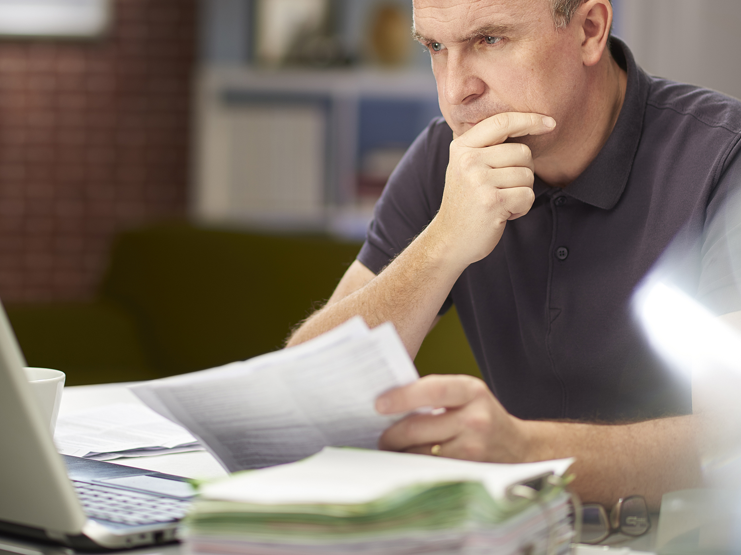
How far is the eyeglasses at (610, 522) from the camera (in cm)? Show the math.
Endpoints: (580, 526), (649, 514)
Actual size ~ 5.9 cm
Size in the image = sqrt((649 - 580)**2 + (526 - 514)**2) = 70 px
Focal length ~ 2680 px
Distance = focal length * actual size / size in the image = 2680 * 5.9 / 70 = 225.9 cm
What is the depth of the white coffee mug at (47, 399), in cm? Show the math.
Endpoints: (25, 367), (52, 434)
Actual size ~ 6.2 cm
Size in the image = sqrt((52 - 25)**2 + (434 - 367)**2) = 72 px
Distance = focal length * actual size / size in the image = 2680 * 6.2 / 72 = 230.8 cm
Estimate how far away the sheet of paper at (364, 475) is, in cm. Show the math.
Endpoints: (237, 473), (562, 473)
Actual size ~ 25.7 cm
Size in the image = 562 - 237 = 325 px
Distance = focal length * actual size / size in the image = 2680 * 25.7 / 325 = 211.9 cm
